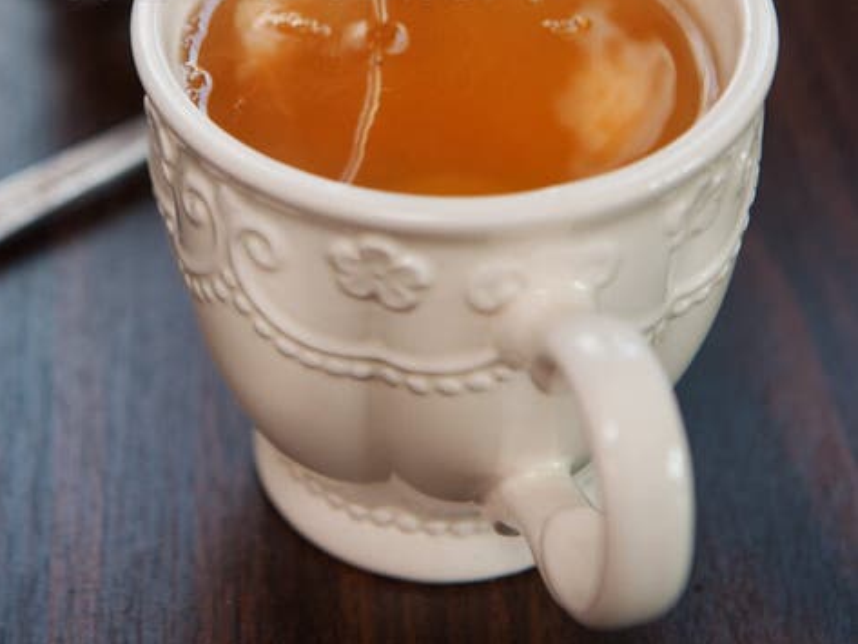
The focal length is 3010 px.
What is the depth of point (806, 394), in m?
0.471
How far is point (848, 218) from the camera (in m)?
0.509
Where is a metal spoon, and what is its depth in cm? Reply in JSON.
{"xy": [24, 202], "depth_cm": 51.1}
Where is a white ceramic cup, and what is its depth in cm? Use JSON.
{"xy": [470, 296], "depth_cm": 39.3}
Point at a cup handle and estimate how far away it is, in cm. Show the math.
Location: (628, 467)
Opposite edges: (592, 311), (617, 626)
Apparent size = √((617 − 592)² + (626 − 311)²) = 316 px
Real size ≈ 3.9 cm
Distance = focal length × real size / apparent size = 3010 × 3.9 / 316 = 37.1 cm
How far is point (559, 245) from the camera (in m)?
0.390
